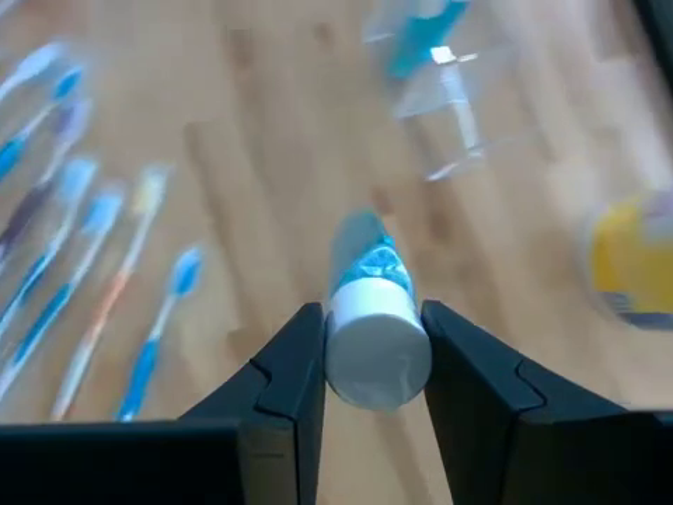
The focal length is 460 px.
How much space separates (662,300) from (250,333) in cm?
27.9

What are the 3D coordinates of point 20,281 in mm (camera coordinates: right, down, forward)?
(-215, 20, 307)

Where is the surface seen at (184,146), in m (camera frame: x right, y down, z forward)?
(-0.112, -0.078, 0.335)

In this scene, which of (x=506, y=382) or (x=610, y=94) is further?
(x=610, y=94)

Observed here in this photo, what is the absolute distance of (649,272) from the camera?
0.30m

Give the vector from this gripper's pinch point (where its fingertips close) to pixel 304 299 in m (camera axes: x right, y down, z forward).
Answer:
(-0.034, 0.017, 0.227)

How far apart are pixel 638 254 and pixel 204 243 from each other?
0.30 metres

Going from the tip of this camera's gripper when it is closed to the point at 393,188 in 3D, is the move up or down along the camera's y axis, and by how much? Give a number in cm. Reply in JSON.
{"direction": "up", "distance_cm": 6.7}

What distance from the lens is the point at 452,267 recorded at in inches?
13.98

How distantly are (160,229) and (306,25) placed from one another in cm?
19.5

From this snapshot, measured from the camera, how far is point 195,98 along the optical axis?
0.34 m

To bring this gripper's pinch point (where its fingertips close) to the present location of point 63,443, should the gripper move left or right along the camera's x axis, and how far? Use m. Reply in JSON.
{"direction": "left", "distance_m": 0.031}

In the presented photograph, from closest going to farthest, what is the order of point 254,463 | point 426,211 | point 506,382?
point 254,463 < point 506,382 < point 426,211

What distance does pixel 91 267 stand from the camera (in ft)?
1.03

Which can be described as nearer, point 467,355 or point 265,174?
point 467,355

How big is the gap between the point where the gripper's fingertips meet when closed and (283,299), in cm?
23.1

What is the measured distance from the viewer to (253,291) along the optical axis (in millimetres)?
332

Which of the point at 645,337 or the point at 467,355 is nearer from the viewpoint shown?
the point at 467,355

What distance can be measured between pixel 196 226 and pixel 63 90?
0.14 meters

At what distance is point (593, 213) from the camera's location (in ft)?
1.24

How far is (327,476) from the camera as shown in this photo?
32.7 cm

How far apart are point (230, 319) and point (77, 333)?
0.338 feet

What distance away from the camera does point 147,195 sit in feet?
1.07

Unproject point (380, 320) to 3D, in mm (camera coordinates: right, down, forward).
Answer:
(9, 13, 88)

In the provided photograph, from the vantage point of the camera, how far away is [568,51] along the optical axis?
1.275 feet

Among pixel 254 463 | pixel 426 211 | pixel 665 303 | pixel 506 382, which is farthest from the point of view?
pixel 426 211

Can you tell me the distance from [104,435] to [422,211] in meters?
0.34
